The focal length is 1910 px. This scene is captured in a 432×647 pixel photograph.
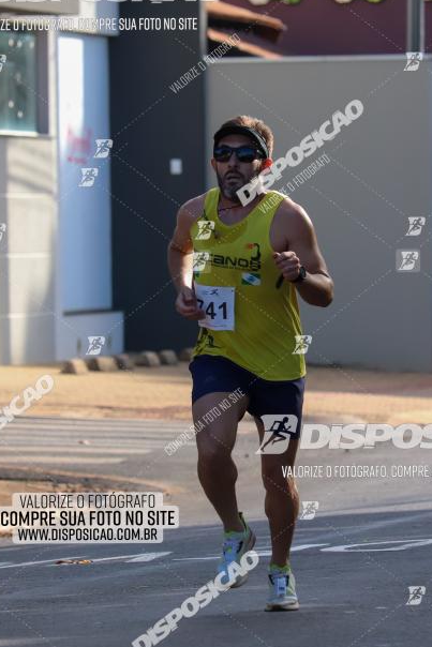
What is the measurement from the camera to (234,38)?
25.7m

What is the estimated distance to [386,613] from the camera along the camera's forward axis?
8085 millimetres

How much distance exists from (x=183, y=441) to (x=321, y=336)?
7.80 m

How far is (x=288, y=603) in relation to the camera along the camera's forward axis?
8186 millimetres

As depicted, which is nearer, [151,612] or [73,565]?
[151,612]

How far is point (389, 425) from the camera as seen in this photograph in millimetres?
18237

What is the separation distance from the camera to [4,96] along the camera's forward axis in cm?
2263

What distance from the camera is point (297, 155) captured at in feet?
77.7

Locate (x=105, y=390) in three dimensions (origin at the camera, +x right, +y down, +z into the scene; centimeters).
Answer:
(-120, 73, 2076)

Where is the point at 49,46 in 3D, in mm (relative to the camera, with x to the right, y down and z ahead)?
(-2008, -3349, 23044)

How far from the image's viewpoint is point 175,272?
8612mm

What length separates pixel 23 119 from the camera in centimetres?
2286

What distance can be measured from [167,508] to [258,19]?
16553 mm

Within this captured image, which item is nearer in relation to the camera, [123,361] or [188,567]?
[188,567]

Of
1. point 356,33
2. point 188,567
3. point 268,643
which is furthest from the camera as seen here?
point 356,33

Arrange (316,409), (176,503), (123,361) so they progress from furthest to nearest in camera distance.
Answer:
(123,361) → (316,409) → (176,503)

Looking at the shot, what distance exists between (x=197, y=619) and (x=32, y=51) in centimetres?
1579

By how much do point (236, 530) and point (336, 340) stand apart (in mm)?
15648

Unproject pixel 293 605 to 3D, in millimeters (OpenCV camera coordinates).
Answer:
(332, 1213, 8202)

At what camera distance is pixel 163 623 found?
785 centimetres

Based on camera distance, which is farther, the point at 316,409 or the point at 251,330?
the point at 316,409

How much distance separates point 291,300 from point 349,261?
15634mm

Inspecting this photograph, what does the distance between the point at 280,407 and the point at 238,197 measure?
0.92 meters
